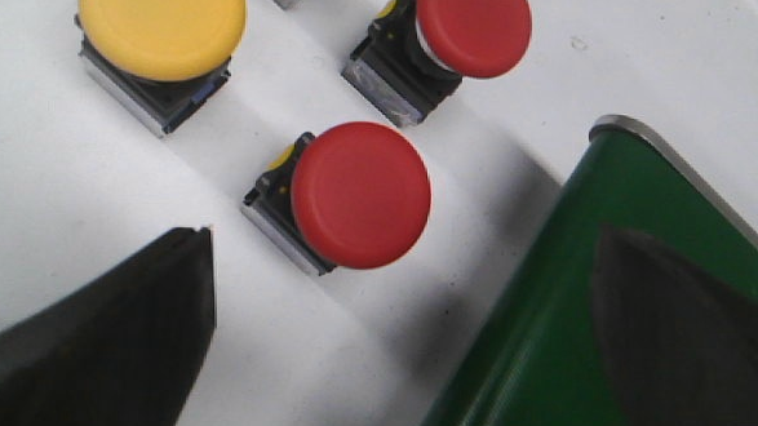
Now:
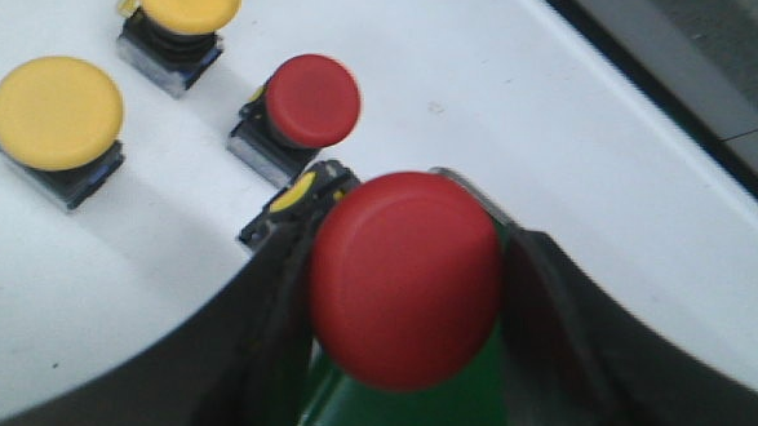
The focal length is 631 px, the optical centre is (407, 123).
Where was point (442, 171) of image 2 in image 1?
[621, 119]
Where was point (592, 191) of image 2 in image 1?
[751, 156]
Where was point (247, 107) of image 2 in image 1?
[377, 23]
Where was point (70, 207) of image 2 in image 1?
[166, 130]
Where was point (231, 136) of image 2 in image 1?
[352, 59]
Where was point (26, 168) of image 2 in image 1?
[117, 77]
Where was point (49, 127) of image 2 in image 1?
[156, 23]
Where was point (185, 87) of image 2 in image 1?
out of view
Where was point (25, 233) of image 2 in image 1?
[110, 158]
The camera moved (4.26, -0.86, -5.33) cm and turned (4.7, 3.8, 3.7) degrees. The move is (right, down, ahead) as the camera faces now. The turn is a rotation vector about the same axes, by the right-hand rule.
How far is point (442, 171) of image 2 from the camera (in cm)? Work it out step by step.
Match in image 1: (621, 119)
Lens distortion: small
With the camera's turn undone = (621, 119) rotated by (-4.7, -3.8, -3.7) degrees = (577, 158)
Parallax in x = 577 - 442 = 135 px
Pixels from centre = 577 - 407 = 170 px
Depth = (focal length * move right - pixels from centre * move ahead) / parallax = (631 * 4.26 - 170 * (-5.33)) / 135 = (2688.06 - (-906.1)) / 135 = 3594.16 / 135 = 26.6 cm
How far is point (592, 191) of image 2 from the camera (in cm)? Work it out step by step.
Match in image 1: (751, 156)
Lens distortion: small
With the camera's turn undone = (751, 156) rotated by (-4.7, -3.8, -3.7) degrees = (703, 186)
Parallax in x = 703 - 592 = 111 px
Pixels from centre = 703 - 407 = 296 px
Depth = (focal length * move right - pixels from centre * move ahead) / parallax = (631 * 4.26 - 296 * (-5.33)) / 111 = (2688.06 - (-1577.68)) / 111 = 4265.74 / 111 = 38.4 cm
